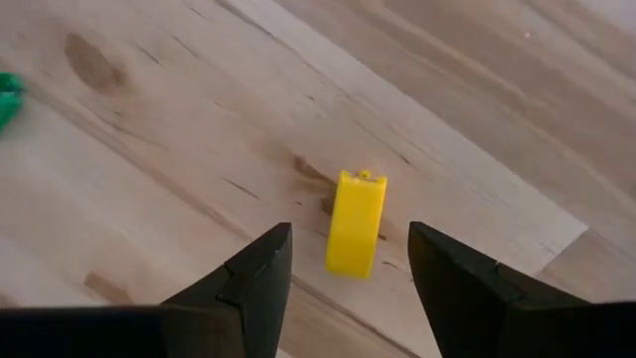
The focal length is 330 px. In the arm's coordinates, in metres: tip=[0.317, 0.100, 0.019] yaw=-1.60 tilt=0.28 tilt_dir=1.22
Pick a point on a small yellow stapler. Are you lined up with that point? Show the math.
Small yellow stapler: pixel (355, 223)
Going straight down, the gripper lands at: (358, 223)
Gap right in the picture ~ -0.001 m
Gap up in the picture ~ 0.001 m
Picture right, in the arm's axes = (cos(yaw), sin(yaw)) = (cos(-1.60), sin(-1.60)) = (-0.029, -1.000)
Picture up, in the arm's axes = (-sin(yaw), cos(yaw)) = (1.000, -0.029)
Move = gap right * picture right + gap up * picture up = -0.001 * (-0.029, -1.000) + 0.001 * (1.000, -0.029) = (0.001, 0.001) m
Goal = tip + move = (0.317, 0.100) + (0.001, 0.001) = (0.318, 0.101) m
Distance to move = sqrt(0.001**2 + 0.001**2) = 0.001 m
Lined up (within 0.02 m)? 0.001 < 0.02, so yes
